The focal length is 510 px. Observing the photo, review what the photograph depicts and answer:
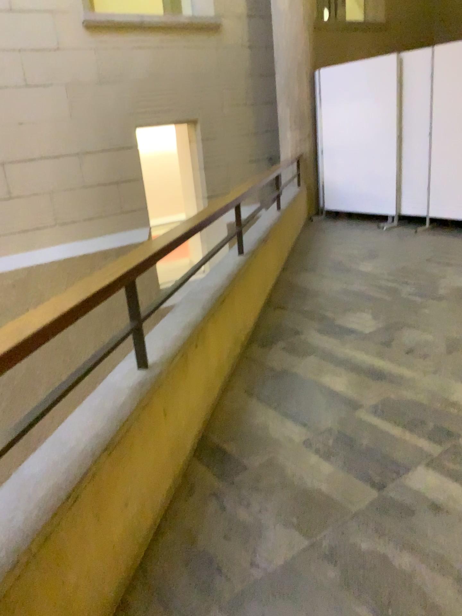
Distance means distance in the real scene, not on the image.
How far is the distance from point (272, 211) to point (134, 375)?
3.00 m

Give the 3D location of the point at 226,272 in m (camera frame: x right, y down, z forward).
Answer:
(-0.02, -0.19, 3.32)

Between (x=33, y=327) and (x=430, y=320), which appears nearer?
(x=33, y=327)

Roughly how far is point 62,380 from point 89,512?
38cm

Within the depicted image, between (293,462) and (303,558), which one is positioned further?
(293,462)

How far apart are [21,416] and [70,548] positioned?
373 mm

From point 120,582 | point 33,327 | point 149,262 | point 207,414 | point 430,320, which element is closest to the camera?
point 33,327

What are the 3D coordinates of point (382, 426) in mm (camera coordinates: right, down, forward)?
(701, 573, 2357)

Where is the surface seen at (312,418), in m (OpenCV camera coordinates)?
(0.40, 0.57, 2.48)

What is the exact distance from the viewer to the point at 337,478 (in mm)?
2045

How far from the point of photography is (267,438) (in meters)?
2.36

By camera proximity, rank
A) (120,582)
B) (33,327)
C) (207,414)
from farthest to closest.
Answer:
(207,414)
(120,582)
(33,327)

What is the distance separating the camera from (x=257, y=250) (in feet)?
13.0

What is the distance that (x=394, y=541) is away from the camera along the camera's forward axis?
1.72 m

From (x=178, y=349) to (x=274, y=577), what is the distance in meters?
0.96

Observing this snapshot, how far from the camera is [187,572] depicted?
5.51 ft

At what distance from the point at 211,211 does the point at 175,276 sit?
43cm

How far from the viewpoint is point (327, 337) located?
3396 mm

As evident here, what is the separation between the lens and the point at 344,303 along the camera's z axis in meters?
3.99

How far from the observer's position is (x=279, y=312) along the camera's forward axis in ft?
12.8

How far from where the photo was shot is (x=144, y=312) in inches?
88.4

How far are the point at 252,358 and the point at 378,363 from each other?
747 millimetres
